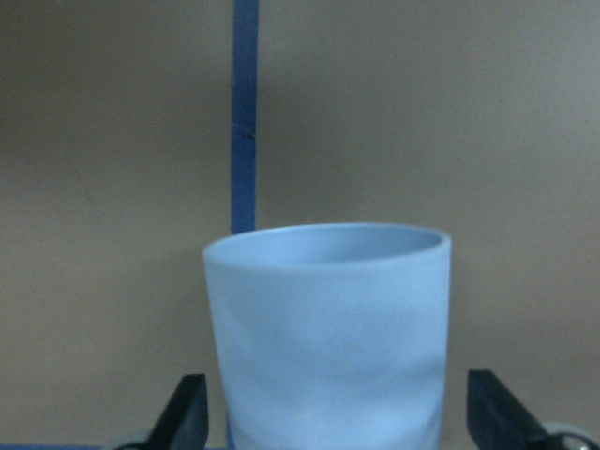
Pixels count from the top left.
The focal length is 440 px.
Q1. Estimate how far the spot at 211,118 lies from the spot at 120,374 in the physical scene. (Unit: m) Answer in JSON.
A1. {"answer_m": 0.115}

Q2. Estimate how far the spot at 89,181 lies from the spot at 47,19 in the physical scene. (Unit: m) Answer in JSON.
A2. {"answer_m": 0.066}

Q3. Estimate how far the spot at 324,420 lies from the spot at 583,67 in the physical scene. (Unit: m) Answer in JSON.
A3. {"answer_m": 0.179}

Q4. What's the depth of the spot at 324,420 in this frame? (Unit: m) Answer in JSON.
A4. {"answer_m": 0.164}

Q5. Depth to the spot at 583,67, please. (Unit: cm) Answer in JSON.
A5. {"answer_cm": 18.2}

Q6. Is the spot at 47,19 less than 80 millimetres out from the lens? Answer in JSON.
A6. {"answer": false}

